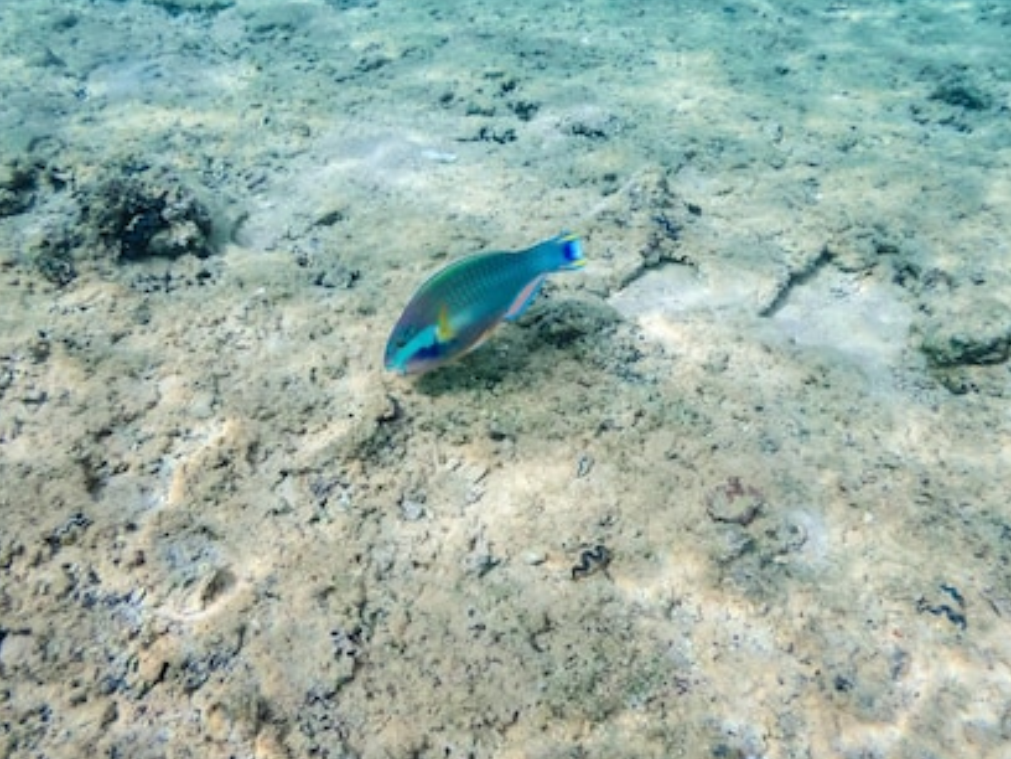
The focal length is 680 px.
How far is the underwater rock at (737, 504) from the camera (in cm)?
254.3
